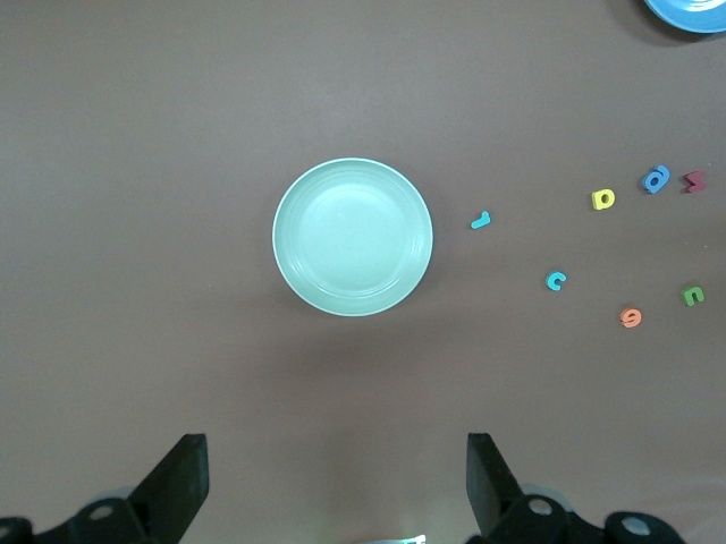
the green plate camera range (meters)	0.56
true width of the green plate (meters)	0.20
